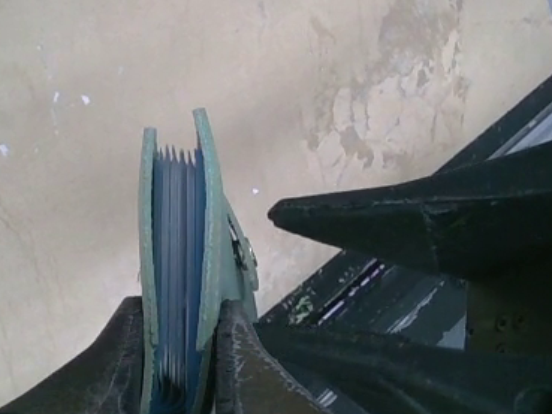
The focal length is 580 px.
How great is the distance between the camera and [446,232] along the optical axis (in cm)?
18.0

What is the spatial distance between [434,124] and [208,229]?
0.57m

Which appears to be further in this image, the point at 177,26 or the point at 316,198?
the point at 177,26

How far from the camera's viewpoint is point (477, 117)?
2.291 ft

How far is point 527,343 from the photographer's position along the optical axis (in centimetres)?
18.4

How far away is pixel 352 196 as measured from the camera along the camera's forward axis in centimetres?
18.2

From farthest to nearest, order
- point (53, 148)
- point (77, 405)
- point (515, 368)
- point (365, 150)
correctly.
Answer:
point (365, 150) > point (53, 148) > point (515, 368) > point (77, 405)

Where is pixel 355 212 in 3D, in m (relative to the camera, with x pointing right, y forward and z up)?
(0.024, 0.179, -0.002)

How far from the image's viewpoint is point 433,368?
0.484ft

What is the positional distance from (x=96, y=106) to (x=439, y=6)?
0.42 meters

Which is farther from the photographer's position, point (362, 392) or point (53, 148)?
point (53, 148)

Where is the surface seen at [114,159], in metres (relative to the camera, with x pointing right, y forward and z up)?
(-0.124, 0.437, 0.037)

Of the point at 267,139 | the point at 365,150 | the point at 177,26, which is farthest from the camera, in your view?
the point at 365,150

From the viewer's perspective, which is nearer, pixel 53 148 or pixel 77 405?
pixel 77 405

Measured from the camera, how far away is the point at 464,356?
147mm

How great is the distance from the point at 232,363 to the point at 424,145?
57.4 cm

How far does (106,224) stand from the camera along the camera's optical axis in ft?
1.42

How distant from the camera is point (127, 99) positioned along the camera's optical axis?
444mm

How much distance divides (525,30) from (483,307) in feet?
2.15

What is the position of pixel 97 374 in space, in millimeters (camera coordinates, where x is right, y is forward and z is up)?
(-29, 92, -27)

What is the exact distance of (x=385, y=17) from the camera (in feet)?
2.01

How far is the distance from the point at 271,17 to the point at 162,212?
43.3 cm

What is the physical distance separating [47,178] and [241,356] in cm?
34.3
